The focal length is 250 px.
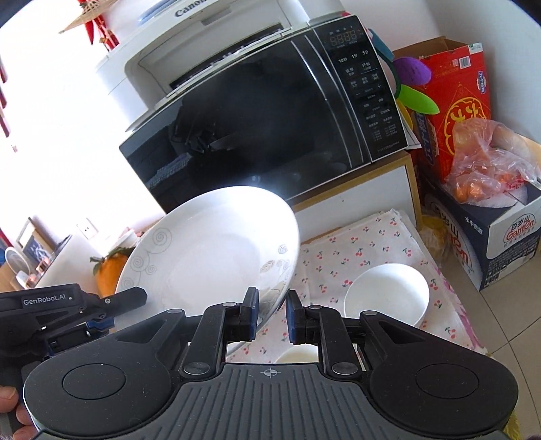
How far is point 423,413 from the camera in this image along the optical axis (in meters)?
0.036

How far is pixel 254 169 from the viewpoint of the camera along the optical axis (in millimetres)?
407

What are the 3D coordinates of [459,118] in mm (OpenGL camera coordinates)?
(451, 276, -434)

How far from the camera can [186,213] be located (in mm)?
224

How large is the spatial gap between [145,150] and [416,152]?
28.34 inches

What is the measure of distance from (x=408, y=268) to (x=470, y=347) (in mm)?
139

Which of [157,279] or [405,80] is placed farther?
[405,80]

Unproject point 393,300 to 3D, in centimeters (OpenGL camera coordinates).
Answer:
(17.6, -9.6, -32.6)

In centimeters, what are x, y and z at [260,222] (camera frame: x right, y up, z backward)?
(-0.8, 0.8, -19.1)

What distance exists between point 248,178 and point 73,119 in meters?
0.708

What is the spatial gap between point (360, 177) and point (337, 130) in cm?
12.8

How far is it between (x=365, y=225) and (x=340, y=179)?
0.338 ft

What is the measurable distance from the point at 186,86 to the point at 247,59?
0.337 feet

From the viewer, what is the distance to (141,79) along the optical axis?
0.318 metres

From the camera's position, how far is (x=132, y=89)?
0.993ft

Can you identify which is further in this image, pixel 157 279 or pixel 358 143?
pixel 358 143

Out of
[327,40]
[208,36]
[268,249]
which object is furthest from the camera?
[208,36]

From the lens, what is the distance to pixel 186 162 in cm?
39.5

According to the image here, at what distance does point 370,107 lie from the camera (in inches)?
13.39

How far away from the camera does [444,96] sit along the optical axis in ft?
1.325

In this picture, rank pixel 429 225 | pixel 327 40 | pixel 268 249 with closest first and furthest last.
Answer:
pixel 268 249 < pixel 327 40 < pixel 429 225

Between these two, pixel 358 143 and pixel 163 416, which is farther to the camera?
pixel 358 143

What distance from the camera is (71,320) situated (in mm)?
131
